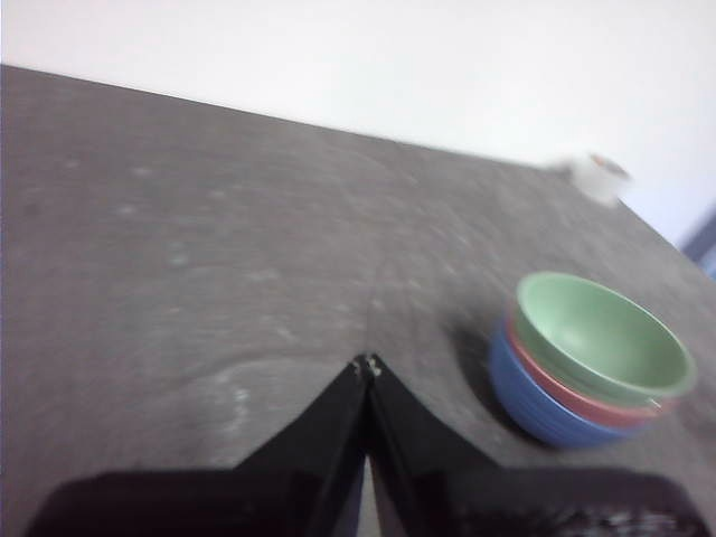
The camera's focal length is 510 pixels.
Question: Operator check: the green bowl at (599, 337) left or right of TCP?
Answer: Right

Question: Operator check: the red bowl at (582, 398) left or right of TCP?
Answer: Right

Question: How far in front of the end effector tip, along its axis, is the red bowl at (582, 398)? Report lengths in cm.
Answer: About 21.5 centimetres

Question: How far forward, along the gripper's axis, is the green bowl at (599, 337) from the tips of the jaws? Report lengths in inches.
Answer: About 13.2 inches

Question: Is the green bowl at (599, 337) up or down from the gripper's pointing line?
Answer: Down

